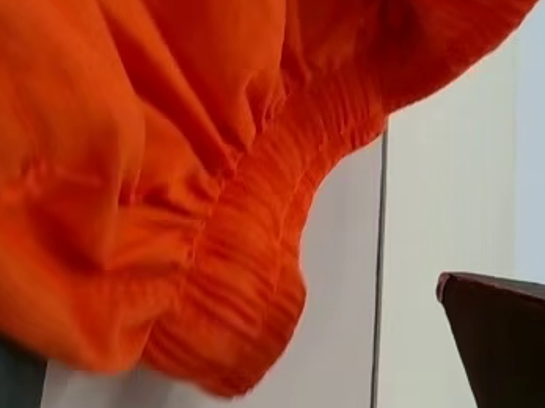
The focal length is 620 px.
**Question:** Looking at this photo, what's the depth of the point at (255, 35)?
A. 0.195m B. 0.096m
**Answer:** B

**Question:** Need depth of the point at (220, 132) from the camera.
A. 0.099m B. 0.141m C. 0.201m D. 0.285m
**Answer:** A

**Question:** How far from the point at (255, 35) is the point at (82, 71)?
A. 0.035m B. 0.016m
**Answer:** A

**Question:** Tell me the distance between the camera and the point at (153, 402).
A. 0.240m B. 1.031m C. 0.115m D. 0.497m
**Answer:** C

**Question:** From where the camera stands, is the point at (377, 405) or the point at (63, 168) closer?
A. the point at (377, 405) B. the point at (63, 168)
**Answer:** B

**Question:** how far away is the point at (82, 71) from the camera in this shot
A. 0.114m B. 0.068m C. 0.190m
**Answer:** B

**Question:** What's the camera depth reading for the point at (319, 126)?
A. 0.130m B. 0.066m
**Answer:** A

